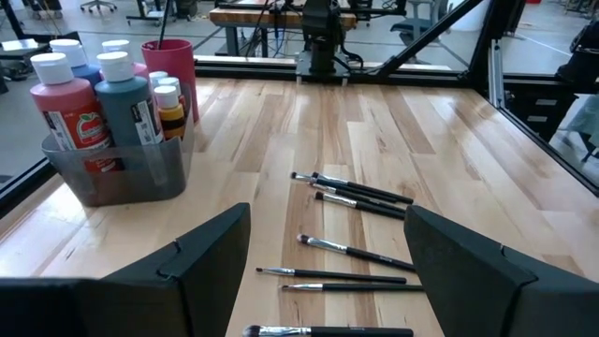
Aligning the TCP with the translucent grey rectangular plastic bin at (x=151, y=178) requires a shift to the left.
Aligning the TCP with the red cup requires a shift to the left.
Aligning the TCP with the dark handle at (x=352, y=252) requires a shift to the right.
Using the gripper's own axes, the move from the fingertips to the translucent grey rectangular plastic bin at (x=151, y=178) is 18.4 centimetres left, 7.1 centimetres down and 22.7 centimetres forward.
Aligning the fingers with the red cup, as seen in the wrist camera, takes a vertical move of 5.8 centimetres up.
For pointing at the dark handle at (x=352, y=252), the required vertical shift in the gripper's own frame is down.
